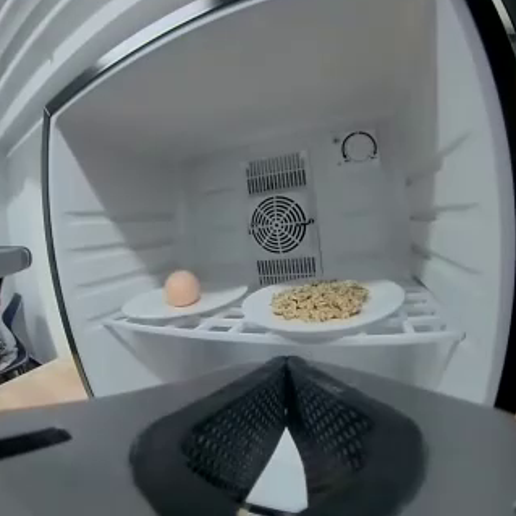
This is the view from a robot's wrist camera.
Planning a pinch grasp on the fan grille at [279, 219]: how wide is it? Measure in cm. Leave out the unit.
8
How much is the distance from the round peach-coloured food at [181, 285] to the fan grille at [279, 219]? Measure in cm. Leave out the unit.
16
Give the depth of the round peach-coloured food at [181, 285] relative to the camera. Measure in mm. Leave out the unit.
262
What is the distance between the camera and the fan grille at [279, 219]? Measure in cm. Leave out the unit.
34
